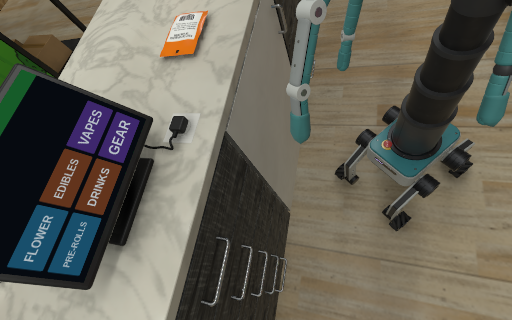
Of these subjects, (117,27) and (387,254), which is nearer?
(117,27)

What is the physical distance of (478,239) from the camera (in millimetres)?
1209

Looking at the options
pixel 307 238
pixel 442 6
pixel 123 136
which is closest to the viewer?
pixel 123 136

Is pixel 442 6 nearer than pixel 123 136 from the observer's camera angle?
No

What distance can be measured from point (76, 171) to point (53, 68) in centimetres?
252.4

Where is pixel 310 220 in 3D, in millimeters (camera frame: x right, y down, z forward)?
(306, 339, 1468)

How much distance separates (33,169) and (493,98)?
2.058 ft

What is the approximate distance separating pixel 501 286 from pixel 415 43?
1.436 m

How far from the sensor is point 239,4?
765 millimetres

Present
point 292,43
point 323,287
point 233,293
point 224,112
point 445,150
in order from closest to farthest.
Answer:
point 224,112, point 233,293, point 445,150, point 292,43, point 323,287

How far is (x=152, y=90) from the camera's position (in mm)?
728

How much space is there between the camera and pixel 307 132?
20.9cm

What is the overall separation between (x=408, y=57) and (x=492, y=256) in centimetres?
121.4

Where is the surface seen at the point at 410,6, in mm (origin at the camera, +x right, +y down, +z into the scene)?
(1091, -1084, 1848)

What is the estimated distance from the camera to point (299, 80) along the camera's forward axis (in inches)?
7.23

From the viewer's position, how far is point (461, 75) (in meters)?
0.666

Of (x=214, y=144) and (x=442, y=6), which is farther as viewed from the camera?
(x=442, y=6)

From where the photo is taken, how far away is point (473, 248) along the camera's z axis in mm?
1201

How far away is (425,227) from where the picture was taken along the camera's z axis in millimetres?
1290

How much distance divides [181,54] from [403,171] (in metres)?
0.922

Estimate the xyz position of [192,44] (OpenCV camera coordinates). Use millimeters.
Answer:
(-178, -324, 734)

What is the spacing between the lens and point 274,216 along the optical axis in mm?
1108

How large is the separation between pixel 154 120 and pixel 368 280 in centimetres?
121.8
